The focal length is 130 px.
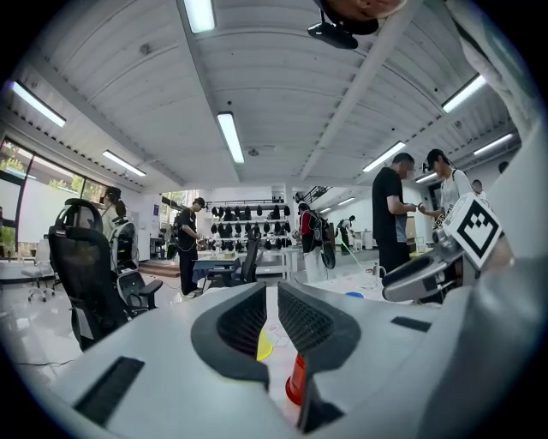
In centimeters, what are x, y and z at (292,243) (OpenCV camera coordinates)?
(51.0, 61.5, 328.2)

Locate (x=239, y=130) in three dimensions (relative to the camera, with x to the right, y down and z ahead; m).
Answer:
(-0.595, -1.600, 2.018)

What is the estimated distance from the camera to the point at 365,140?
7.179ft

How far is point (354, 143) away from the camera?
2352 mm

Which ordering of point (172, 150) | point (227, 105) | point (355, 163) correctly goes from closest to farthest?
point (227, 105), point (172, 150), point (355, 163)

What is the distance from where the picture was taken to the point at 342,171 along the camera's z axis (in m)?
3.68

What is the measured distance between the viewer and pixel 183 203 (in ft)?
15.42

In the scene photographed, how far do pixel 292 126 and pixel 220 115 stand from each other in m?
1.26

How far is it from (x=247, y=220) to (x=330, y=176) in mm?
3058

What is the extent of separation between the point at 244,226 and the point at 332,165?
297.1 cm

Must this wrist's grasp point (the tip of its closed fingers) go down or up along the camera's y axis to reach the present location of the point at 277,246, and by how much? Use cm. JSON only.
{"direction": "down", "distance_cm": 59.7}

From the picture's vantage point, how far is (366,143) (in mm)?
2289

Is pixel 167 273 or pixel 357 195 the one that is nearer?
pixel 167 273

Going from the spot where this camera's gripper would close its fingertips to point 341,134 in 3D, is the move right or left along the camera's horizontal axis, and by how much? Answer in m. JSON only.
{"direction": "right", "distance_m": 1.353}

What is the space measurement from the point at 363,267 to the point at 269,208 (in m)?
2.97

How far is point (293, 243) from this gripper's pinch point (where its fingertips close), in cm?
329.1

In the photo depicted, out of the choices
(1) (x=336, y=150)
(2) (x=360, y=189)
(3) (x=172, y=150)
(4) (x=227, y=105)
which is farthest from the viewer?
(2) (x=360, y=189)

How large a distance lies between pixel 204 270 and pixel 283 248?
1794 millimetres

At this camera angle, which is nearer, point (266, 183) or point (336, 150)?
point (336, 150)

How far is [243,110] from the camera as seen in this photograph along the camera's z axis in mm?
1596

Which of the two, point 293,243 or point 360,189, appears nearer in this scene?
point 293,243

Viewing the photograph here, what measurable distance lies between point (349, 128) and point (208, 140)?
106.32 inches

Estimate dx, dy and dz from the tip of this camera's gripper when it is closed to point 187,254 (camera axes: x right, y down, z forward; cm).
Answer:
(-140.5, 51.1, 177.8)

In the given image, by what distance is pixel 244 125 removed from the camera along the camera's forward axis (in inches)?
75.23

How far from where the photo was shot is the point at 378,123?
165.2cm

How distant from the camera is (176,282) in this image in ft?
8.00

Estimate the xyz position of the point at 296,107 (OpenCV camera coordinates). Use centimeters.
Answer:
(36.7, -171.4, 159.5)
